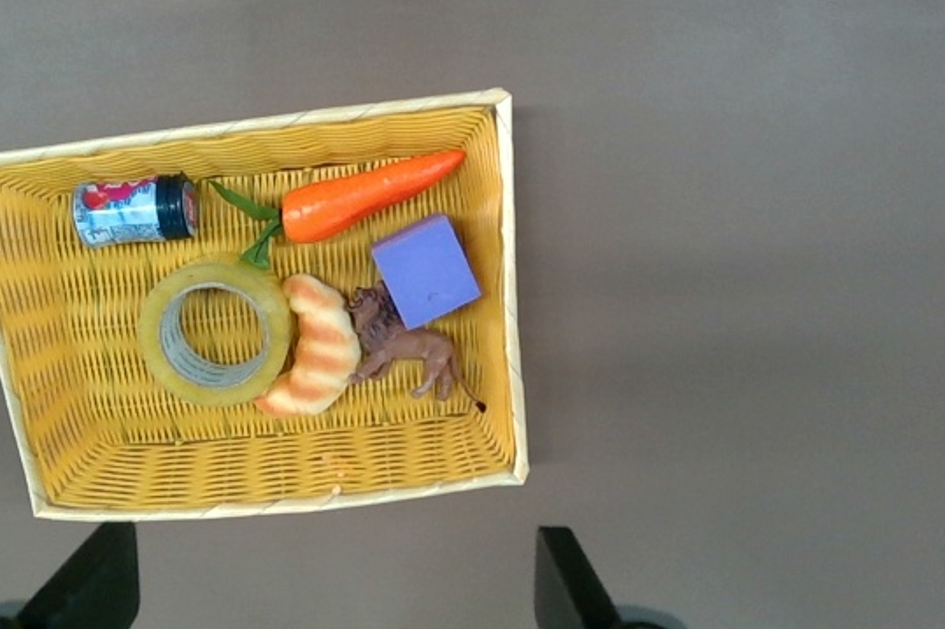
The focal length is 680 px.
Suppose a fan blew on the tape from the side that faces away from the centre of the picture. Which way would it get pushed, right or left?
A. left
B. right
B.

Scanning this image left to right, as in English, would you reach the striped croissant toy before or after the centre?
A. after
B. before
B.

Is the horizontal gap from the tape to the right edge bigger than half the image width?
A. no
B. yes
B.

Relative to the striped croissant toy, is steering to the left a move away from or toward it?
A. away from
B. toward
B.

